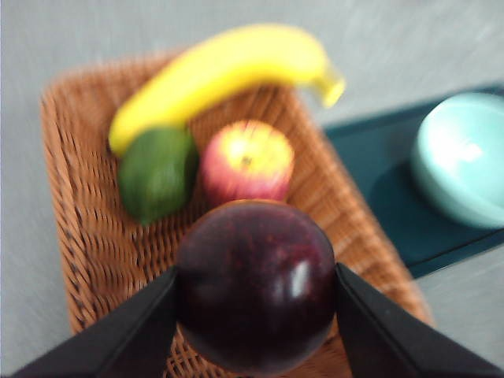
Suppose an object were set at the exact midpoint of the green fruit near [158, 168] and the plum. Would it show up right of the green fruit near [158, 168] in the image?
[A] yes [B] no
A

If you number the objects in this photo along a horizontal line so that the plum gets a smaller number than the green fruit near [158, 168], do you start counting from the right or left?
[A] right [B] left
A

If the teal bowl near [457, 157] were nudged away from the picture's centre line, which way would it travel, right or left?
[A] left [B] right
B

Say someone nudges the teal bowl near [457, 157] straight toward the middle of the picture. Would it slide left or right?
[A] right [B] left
B

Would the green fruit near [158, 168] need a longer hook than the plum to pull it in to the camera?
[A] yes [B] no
A

